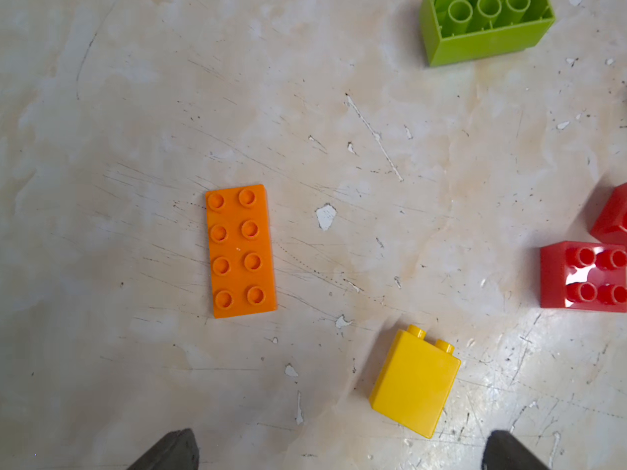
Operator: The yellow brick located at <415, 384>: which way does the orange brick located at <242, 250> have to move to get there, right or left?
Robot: right
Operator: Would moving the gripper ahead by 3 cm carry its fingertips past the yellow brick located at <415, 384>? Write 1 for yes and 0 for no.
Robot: 0
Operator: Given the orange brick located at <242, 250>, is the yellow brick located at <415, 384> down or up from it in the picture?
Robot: down
